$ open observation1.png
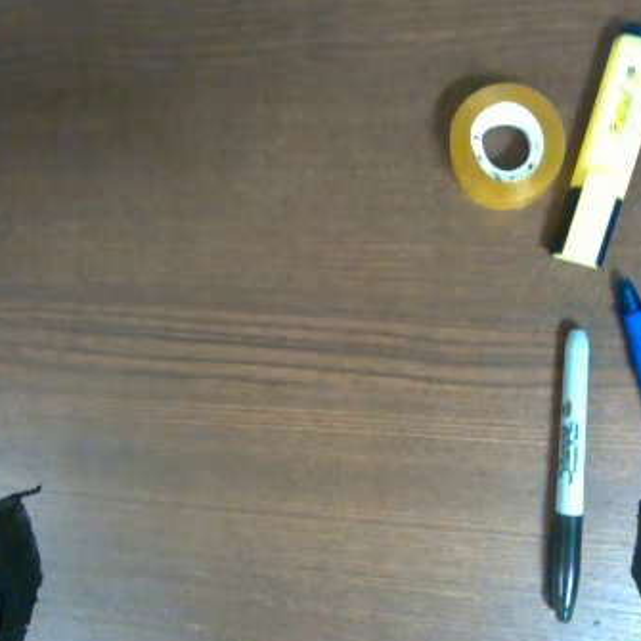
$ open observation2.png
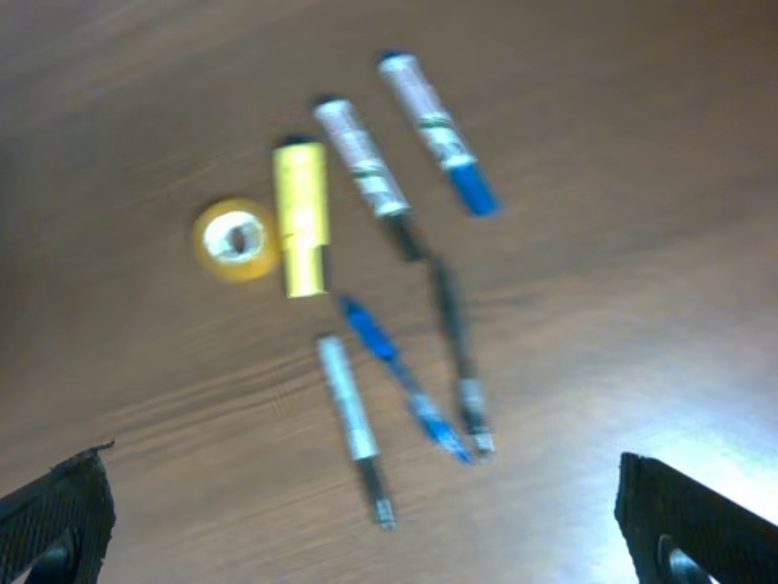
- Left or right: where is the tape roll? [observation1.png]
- Right
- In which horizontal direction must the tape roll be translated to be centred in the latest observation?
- Right
